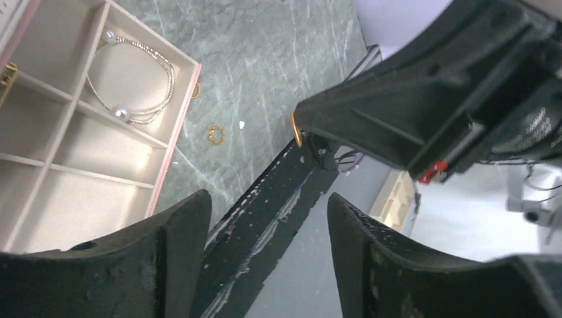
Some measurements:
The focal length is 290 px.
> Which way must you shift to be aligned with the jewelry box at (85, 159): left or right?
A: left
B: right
A
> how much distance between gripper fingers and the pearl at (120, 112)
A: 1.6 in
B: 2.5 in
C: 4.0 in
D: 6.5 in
D
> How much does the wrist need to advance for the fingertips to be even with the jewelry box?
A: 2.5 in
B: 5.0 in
A
